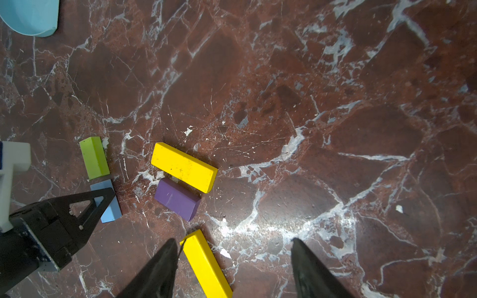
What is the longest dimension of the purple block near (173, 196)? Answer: about 64 mm
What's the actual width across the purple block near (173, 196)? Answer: about 33 mm
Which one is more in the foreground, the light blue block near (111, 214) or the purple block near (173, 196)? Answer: the purple block
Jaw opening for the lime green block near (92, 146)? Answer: about 34 mm
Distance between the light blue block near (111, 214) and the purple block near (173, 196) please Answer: about 120 mm
